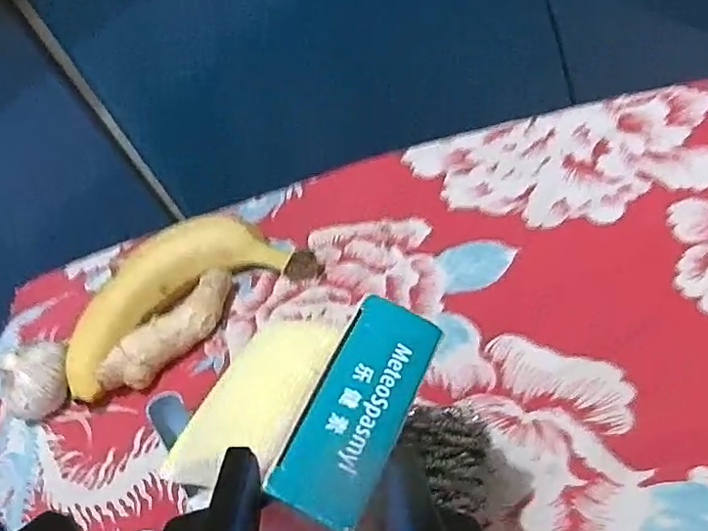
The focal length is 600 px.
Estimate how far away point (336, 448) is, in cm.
11.9
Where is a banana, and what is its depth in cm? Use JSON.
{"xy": [170, 261], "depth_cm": 34.6}
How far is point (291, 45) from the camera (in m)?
0.52
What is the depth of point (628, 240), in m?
0.24
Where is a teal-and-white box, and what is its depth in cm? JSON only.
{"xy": [333, 460], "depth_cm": 11.8}
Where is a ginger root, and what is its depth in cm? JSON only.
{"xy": [159, 340], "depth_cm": 31.8}
